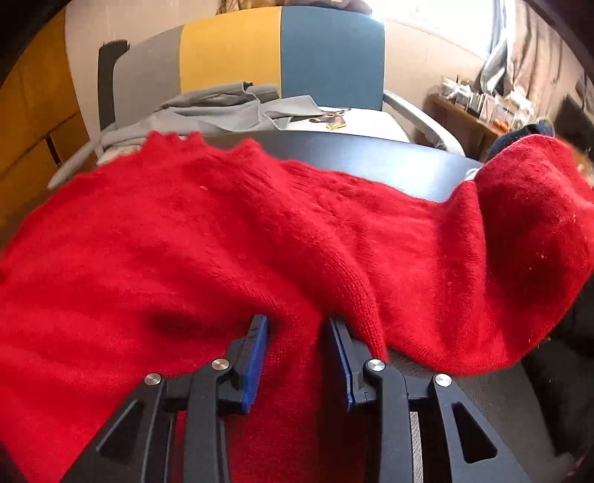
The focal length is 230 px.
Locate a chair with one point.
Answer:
(282, 48)

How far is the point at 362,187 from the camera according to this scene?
0.20 meters

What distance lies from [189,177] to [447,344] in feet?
0.84

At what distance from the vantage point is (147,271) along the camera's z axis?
129 mm

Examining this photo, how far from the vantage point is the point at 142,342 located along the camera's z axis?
106 millimetres

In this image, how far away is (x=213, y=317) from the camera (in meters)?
0.12

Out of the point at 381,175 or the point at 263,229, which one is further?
the point at 381,175

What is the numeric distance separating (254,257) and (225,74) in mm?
826

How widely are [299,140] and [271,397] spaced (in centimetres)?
29.2

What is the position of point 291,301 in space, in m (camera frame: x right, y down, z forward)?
(-0.002, 0.022, 0.121)

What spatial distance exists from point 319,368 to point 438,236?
0.14 metres

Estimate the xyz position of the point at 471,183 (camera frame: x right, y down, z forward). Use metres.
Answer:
(0.161, -0.070, 0.156)

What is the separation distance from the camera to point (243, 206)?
0.16 meters

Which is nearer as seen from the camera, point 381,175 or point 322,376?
point 322,376

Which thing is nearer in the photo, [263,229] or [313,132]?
[263,229]

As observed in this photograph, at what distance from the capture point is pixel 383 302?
12.4cm

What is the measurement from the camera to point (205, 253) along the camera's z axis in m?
0.14

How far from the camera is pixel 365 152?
26.5 cm
